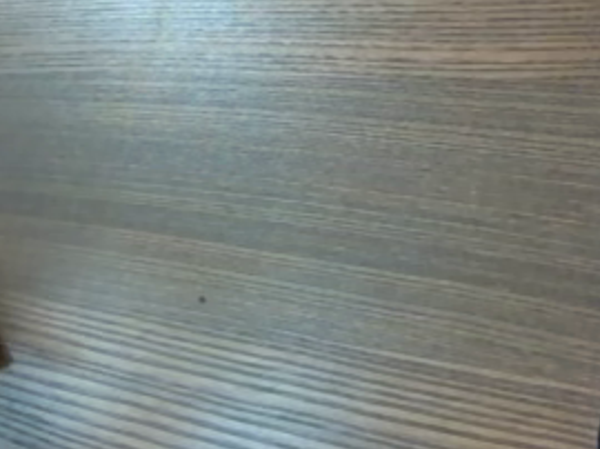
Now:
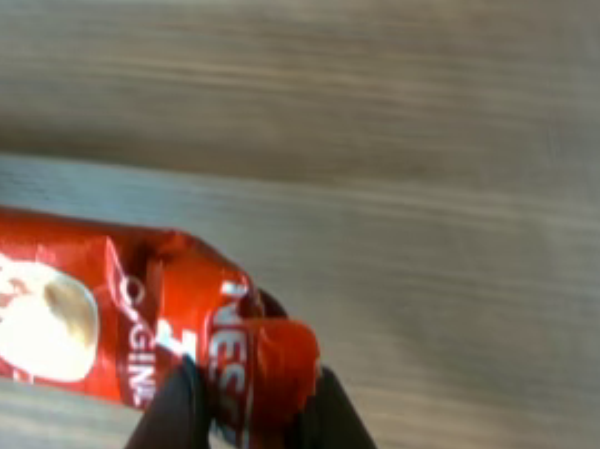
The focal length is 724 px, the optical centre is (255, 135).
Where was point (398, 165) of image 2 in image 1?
[212, 233]
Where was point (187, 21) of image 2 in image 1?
[149, 181]
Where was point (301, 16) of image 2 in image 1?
[180, 180]
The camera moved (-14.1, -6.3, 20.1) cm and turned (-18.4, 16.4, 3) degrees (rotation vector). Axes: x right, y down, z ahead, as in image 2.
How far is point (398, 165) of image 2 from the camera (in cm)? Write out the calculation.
In image 1: (212, 233)
Lens distortion: small
Without the rotation = (212, 233) rotated by (18.4, -16.4, -3) degrees = (-9, 4)
Parallax in x = -9 - 398 = -407 px
Pixels from centre = -9 - 255 = -264 px
Depth = (focal length × move right - pixels from centre × move ahead) / parallax = (724 × (-14.1) - (-264) × 20.1) / (-407) = (-10208.4 - (-5306.4)) / (-407) = -4902 / (-407) = 12.0 cm
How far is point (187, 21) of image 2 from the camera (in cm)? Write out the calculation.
In image 1: (149, 181)
Lens distortion: small
Without the rotation = (149, 181) rotated by (18.4, -16.4, -3) degrees = (-91, -52)
Parallax in x = -91 - 187 = -278 px
Pixels from centre = -91 - 255 = -346 px
Depth = (focal length × move right - pixels from centre × move ahead) / parallax = (724 × (-14.1) - (-346) × 20.1) / (-278) = (-10208.4 - (-6954.6)) / (-278) = -3253.8 / (-278) = 11.7 cm
